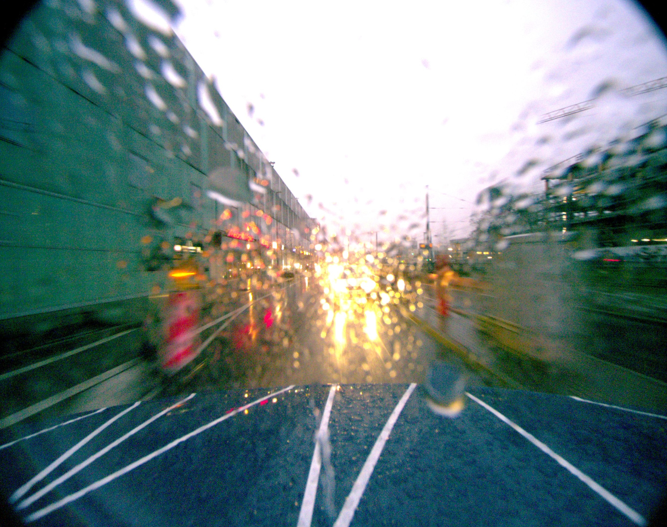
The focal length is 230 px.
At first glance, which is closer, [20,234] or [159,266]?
[20,234]

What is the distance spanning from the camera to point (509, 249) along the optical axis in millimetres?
60517

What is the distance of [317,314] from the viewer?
819 cm

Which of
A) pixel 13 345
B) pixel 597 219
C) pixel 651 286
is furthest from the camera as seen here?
pixel 597 219

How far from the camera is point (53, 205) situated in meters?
9.25

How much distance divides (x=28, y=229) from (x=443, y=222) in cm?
2442

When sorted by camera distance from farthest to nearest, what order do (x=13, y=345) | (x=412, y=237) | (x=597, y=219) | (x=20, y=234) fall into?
(x=597, y=219)
(x=412, y=237)
(x=20, y=234)
(x=13, y=345)

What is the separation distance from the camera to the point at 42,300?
8794mm

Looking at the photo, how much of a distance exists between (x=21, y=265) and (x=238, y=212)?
1794cm

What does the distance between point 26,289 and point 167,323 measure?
9834mm

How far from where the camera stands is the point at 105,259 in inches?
440

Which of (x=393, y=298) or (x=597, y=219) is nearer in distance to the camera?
(x=393, y=298)

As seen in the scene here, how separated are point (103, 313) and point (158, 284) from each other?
518 cm

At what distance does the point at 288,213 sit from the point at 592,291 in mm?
44559

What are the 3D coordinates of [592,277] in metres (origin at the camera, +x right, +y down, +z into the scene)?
(22.59, 1.21, 20.24)

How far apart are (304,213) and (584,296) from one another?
6377cm

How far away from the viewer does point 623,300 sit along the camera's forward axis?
8.94m

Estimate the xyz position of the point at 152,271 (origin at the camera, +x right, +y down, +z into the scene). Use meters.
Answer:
(-10.59, 0.46, 13.83)

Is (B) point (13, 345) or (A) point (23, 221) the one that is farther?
(A) point (23, 221)

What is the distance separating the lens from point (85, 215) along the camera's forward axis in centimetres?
1035

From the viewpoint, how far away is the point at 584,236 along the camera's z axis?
45.5 meters

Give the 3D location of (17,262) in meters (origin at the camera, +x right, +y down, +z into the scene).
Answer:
(-10.83, -0.01, 8.12)

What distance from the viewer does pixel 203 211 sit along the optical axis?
754 inches
